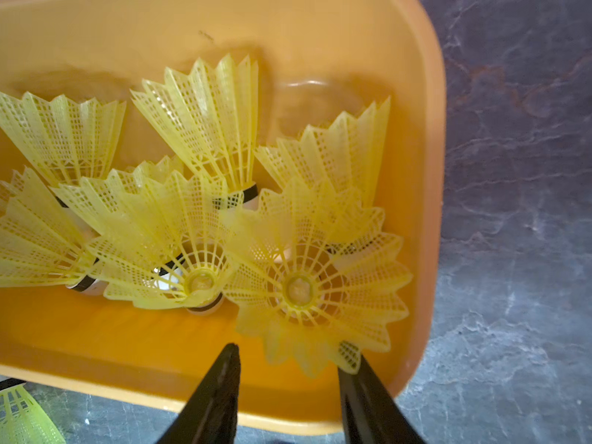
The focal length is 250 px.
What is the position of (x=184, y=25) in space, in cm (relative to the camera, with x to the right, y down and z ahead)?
(-5.1, -8.4, 11.1)

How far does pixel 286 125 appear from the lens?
0.484 feet

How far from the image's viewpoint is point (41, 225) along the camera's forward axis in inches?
4.94

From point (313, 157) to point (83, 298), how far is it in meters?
0.184

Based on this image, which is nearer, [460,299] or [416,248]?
[416,248]

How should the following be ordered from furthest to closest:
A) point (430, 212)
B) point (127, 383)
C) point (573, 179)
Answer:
point (573, 179)
point (127, 383)
point (430, 212)

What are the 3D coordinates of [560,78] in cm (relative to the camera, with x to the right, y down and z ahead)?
(13.5, -6.8, 13.1)

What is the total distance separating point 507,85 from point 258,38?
13.1 centimetres

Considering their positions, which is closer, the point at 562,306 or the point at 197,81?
the point at 197,81

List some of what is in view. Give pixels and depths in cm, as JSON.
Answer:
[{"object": "shallow orange-yellow plastic storage box", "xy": [433, 153], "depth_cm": 8.2}]

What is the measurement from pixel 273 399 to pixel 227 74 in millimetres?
130

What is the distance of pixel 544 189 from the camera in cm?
13.6

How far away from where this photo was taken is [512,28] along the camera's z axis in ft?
0.432

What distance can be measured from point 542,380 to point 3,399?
1.183 ft

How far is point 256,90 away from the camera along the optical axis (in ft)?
0.393

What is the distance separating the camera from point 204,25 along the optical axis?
0.362 ft

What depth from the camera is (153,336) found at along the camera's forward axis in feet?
0.464

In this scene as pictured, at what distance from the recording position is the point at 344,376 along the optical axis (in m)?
0.086
